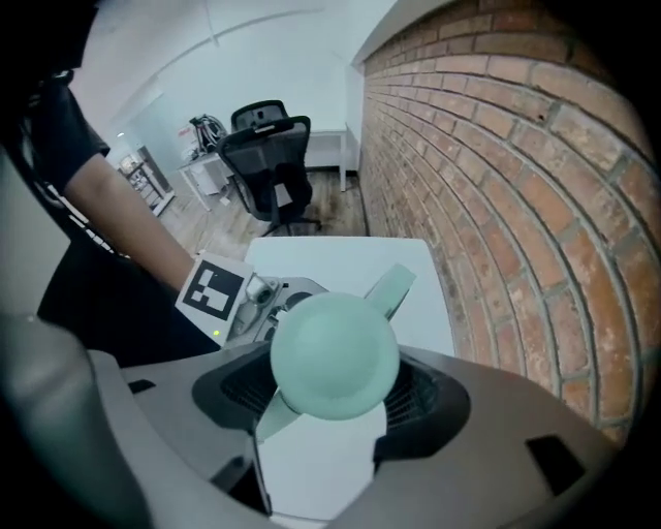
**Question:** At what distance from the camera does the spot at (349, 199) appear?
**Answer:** Around 173.6 cm.

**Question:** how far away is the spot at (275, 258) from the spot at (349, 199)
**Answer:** Around 155.0 cm.

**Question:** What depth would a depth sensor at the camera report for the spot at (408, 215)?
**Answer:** Around 59.2 cm.

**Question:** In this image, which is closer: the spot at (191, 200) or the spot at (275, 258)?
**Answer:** The spot at (275, 258).

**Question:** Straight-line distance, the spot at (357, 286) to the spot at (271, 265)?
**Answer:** Around 26.0 cm.

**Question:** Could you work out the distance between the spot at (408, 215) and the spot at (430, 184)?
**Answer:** Around 18.6 cm.

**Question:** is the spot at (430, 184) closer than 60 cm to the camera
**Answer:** Yes.

